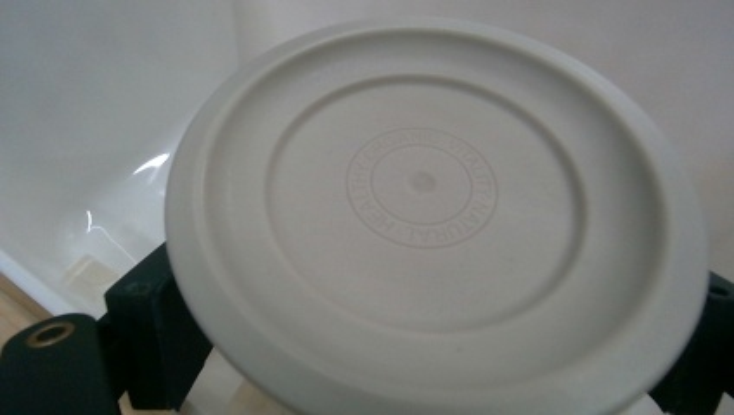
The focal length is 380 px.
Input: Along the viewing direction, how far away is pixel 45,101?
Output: 12.6 centimeters
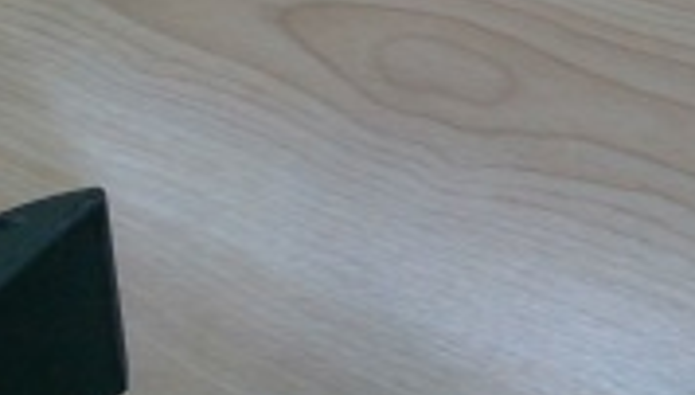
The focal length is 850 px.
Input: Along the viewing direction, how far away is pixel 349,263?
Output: 13.0 centimeters
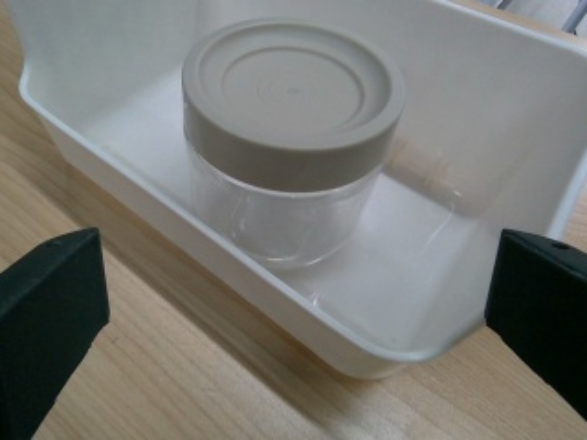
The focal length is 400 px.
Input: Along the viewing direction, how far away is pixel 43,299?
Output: 6.4 centimeters
